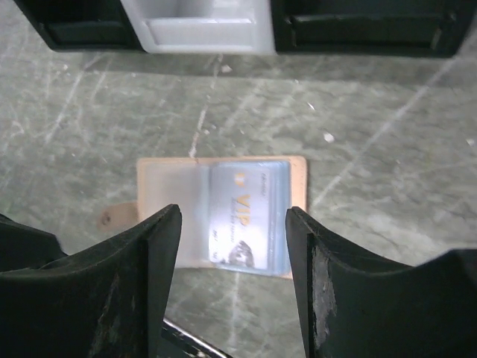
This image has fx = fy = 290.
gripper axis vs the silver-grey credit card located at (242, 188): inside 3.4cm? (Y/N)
N

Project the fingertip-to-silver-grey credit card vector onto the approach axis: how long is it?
7.2cm

